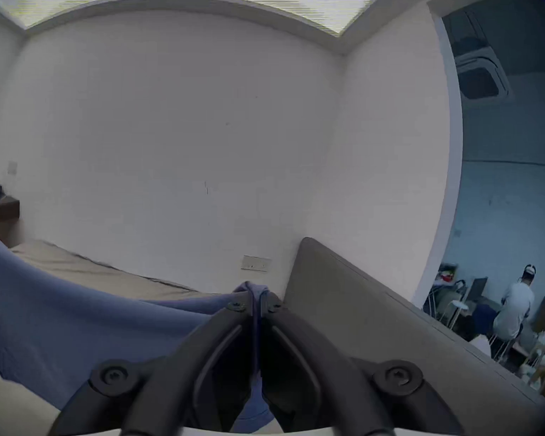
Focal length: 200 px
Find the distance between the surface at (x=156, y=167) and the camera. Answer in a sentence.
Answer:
The surface at (x=156, y=167) appears at a camera distance of 99.8 cm.
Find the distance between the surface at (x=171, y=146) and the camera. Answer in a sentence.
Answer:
The surface at (x=171, y=146) appears at a camera distance of 100.0 cm.
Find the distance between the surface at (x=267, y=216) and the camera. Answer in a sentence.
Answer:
The surface at (x=267, y=216) appears at a camera distance of 121.3 cm.
